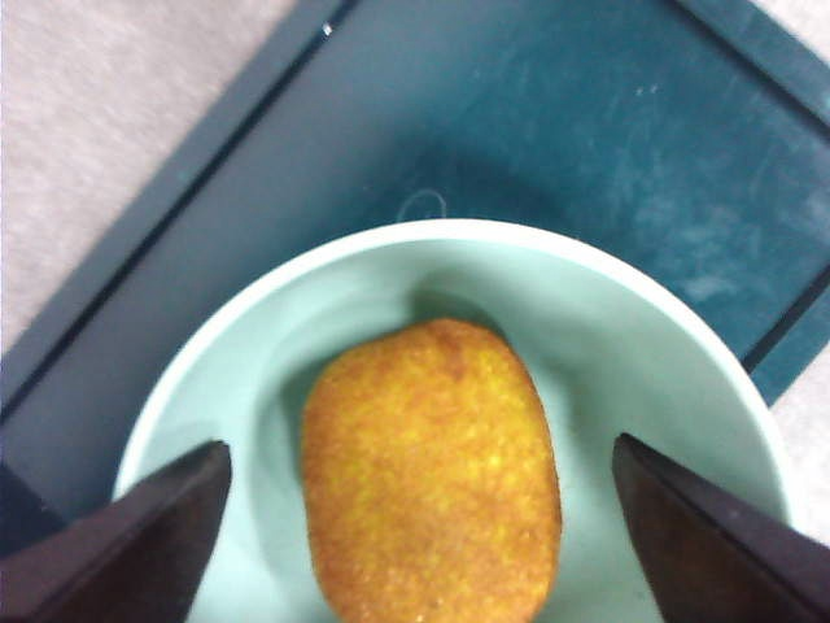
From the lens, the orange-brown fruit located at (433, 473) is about 4.5 inches away.
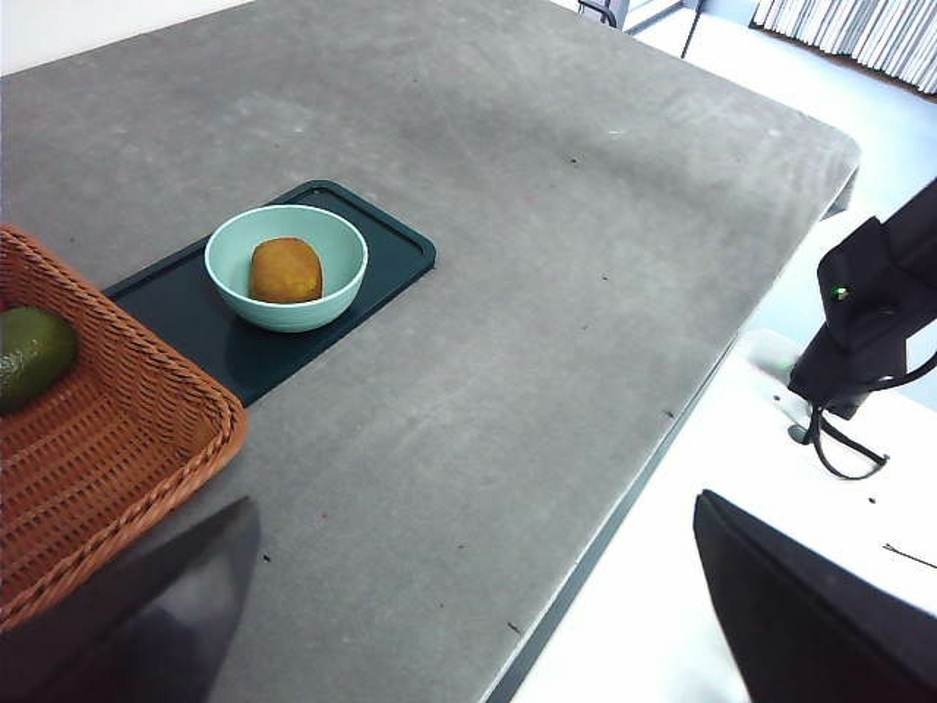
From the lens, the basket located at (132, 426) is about 17.8 inches away.
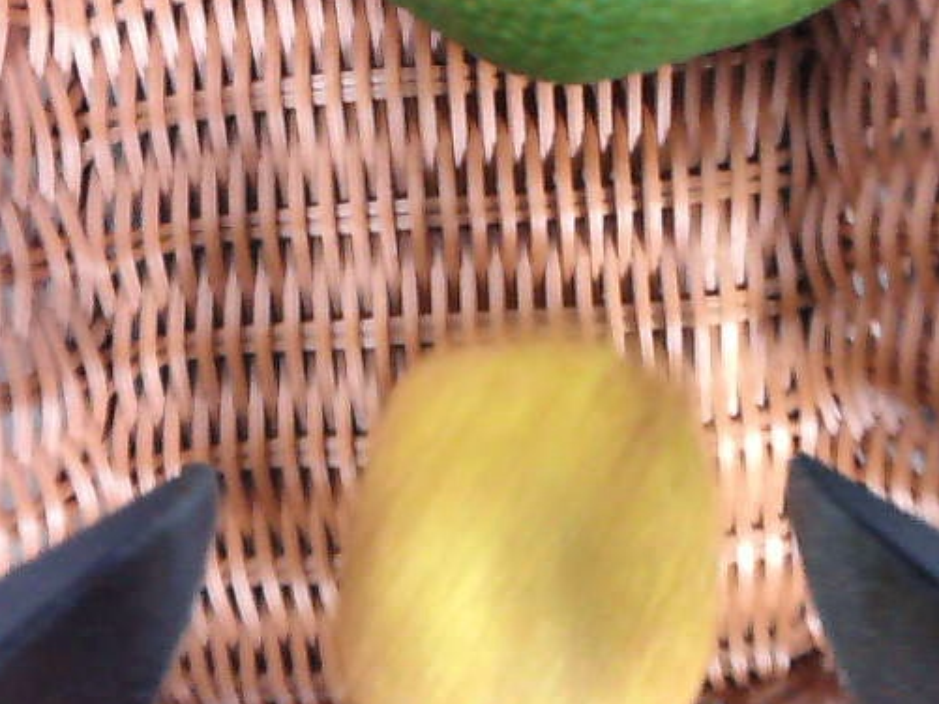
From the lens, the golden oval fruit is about 4.4 inches away.
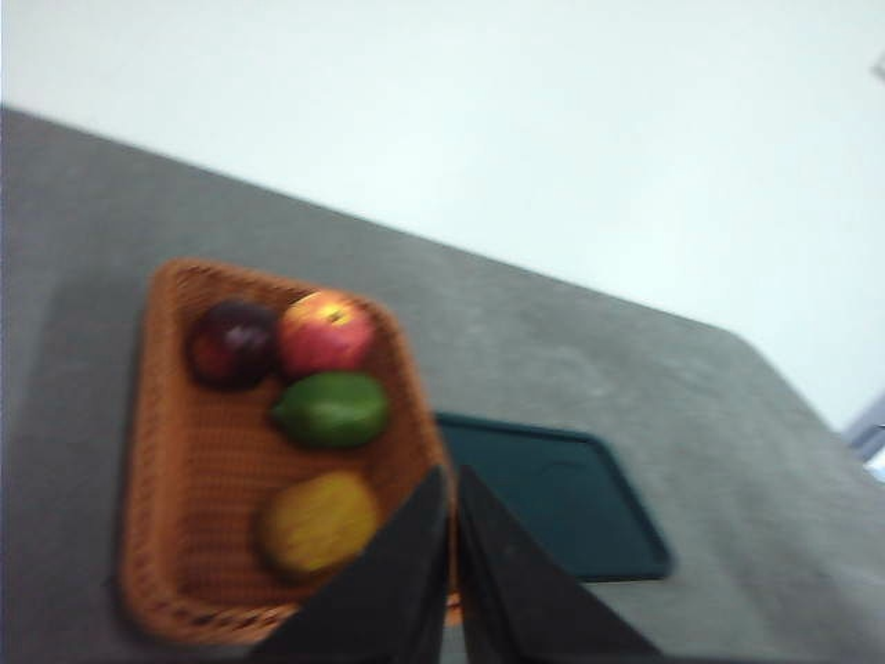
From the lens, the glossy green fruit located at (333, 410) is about 17.1 inches away.
